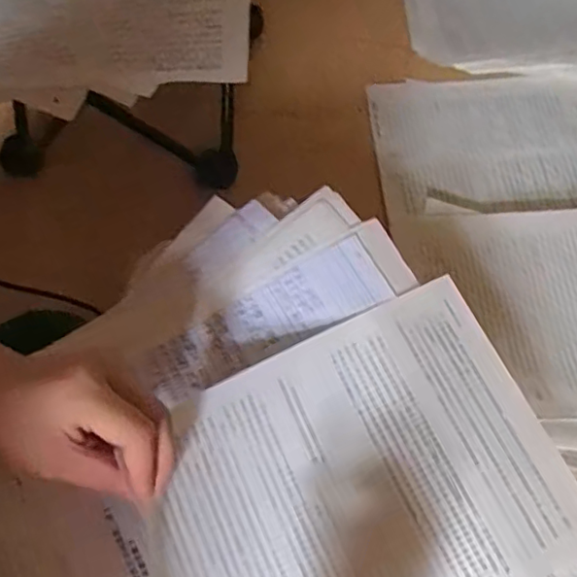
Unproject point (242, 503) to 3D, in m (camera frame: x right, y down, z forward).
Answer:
(-0.027, 0.127, 0.354)

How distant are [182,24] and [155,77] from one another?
0.04 metres

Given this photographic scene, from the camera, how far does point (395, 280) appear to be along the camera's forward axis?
42.3 centimetres

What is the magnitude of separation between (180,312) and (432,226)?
292mm

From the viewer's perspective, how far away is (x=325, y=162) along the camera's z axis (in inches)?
27.73

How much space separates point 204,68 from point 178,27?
39 mm

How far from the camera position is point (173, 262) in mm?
431

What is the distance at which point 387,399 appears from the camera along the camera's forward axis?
1.281 feet

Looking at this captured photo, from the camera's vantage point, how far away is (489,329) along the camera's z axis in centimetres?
55.3

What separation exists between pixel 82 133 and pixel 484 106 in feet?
1.47

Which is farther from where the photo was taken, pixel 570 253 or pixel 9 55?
pixel 570 253

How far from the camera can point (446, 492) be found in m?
0.37

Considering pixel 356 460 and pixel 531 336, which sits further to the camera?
pixel 531 336

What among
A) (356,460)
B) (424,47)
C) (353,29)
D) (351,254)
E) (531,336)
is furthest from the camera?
(424,47)

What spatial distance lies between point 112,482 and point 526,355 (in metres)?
0.39

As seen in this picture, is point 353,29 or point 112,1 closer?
point 112,1

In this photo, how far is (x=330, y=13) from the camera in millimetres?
598

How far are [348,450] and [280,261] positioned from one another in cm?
13.8

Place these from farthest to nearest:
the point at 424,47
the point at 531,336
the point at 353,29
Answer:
the point at 424,47
the point at 353,29
the point at 531,336

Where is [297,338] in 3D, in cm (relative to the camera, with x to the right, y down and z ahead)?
(0.7, 3.3, 40.0)

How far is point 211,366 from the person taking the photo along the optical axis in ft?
1.33

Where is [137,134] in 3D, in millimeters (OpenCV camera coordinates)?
(-161, -165, 617)

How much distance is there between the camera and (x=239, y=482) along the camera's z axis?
1.166 ft
